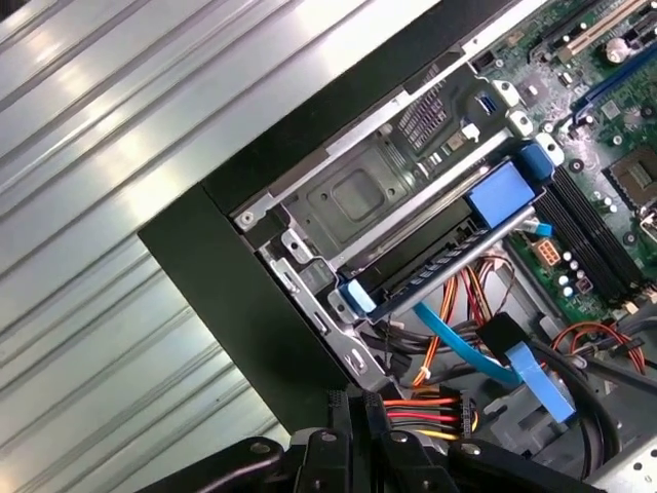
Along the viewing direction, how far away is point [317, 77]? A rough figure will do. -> The distance between the lens and point [317, 77] is 0.35 m.
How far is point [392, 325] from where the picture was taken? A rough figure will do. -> Point [392, 325] has a depth from the camera of 0.28 m.
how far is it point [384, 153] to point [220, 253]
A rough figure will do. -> In the real scene, point [384, 153] and point [220, 253] are separated by 0.21 m, point to point.
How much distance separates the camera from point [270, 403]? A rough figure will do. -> The camera sees point [270, 403] at a depth of 0.17 m.
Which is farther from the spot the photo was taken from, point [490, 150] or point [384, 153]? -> For point [490, 150] versus point [384, 153], the deeper object is point [384, 153].
